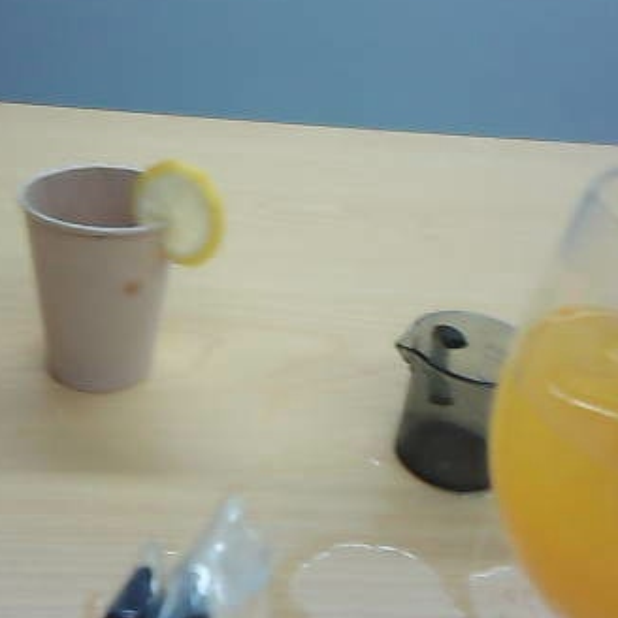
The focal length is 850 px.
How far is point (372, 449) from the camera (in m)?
0.399
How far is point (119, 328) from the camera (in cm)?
39.7
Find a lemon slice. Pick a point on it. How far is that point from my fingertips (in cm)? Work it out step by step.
Where the fingertips would meet: at (160, 603), depth ≈ 9.5 cm
Lemon slice: at (176, 196), depth ≈ 37.1 cm
Forward = object depth - fingertip depth = 37.1 - 9.5 = 27.6 cm
Right of the fingertips ≈ -2.0 cm
Down from the fingertips ≈ -6.6 cm
Distance = sqrt(forward^2 + right^2 + down^2) = sqrt(27.6^2 + (-2.0)^2 + (-6.6)^2) = 28.4 cm
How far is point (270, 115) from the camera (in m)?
0.797
